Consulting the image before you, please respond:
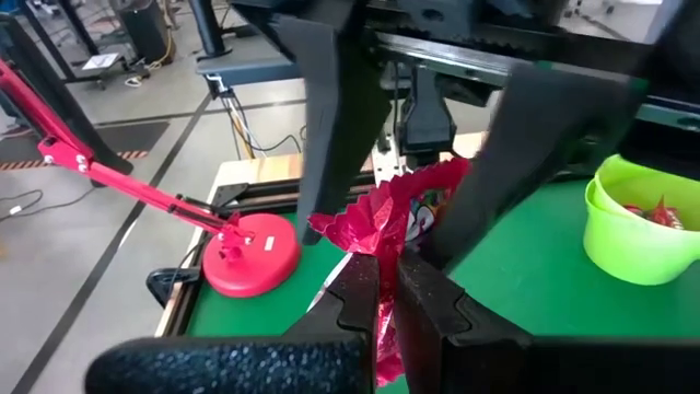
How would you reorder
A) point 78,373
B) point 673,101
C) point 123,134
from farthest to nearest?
1. point 123,134
2. point 78,373
3. point 673,101

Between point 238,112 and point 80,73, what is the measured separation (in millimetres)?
3924

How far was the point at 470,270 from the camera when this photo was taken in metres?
0.49

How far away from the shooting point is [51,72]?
1926mm

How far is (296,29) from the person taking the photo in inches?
4.65

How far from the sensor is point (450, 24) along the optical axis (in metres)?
0.11

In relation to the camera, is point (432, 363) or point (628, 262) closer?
point (432, 363)

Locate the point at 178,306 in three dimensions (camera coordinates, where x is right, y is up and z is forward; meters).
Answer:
(-0.243, -0.148, 0.490)

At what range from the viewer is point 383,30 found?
12.8 centimetres

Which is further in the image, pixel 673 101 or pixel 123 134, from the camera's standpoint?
pixel 123 134

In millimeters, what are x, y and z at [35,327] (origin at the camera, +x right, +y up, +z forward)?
(-1403, -562, 1551)

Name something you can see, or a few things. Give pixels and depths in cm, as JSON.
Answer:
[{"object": "red candy wrapper", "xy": [382, 219], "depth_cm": 10.5}]

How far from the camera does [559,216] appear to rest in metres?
0.55

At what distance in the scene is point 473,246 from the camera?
106mm

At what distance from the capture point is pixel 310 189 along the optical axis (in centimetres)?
12.7

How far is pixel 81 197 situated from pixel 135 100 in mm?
1491

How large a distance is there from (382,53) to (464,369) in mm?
114

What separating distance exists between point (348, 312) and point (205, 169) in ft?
8.19
